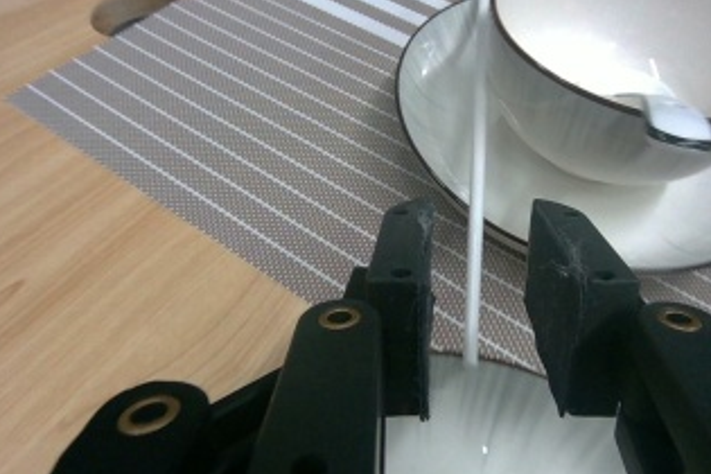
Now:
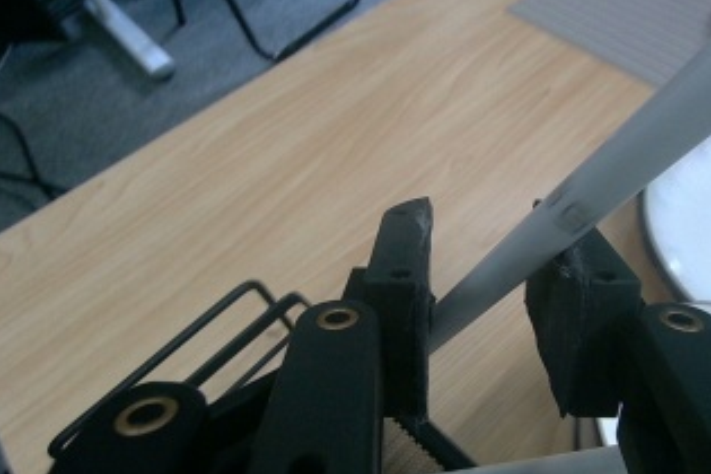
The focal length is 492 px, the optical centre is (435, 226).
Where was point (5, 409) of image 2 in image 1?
out of view
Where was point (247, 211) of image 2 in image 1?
out of view
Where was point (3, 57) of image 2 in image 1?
out of view
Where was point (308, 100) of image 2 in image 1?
out of view
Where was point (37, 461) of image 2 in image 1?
out of view
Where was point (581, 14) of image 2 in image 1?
[155, 101]
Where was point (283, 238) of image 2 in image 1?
out of view
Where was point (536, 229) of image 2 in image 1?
moved
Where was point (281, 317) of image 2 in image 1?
out of view
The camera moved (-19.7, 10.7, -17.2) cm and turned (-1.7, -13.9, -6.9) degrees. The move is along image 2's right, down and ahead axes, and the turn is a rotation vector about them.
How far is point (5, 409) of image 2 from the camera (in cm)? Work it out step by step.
Same point in image 1: out of view, so can't triangulate
Estimated depth ≈ 27.3 cm
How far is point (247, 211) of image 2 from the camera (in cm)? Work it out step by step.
Same point in image 1: out of view, so can't triangulate
Estimated depth ≈ 34.0 cm
